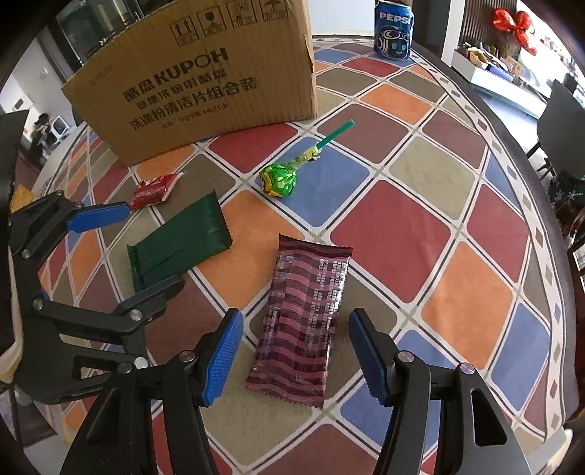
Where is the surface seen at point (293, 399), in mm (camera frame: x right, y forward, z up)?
(-1, 105, -81)

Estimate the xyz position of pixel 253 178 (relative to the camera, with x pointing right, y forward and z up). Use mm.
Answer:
(-33, 169, 58)

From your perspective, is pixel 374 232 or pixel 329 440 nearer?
pixel 329 440

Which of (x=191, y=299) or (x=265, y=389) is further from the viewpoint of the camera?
(x=191, y=299)

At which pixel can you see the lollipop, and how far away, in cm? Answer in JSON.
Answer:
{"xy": [279, 179], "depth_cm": 14.1}

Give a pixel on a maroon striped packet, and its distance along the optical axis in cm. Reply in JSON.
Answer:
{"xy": [305, 318], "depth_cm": 11.9}

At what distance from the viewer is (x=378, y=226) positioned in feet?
0.47

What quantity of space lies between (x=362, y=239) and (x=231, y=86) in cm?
15.8

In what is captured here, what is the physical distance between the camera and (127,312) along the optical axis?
9.3cm

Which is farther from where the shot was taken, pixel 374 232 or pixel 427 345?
pixel 374 232

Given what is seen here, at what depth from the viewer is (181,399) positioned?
0.05 meters

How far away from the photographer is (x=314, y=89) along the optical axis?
15.4 centimetres

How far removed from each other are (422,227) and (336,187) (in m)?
0.07

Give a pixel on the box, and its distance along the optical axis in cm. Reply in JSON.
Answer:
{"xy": [205, 72], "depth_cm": 12.4}

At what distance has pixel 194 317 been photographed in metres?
0.14

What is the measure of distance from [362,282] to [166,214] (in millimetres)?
164

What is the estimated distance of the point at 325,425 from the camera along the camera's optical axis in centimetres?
10.2

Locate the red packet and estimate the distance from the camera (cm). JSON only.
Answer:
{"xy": [155, 187], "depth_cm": 16.1}

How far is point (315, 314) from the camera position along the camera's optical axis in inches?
4.68

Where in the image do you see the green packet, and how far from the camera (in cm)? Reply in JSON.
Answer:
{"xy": [179, 239], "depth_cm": 14.7}

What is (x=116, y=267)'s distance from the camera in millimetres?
160

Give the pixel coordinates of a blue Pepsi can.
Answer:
(394, 29)

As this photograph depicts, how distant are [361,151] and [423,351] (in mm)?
155
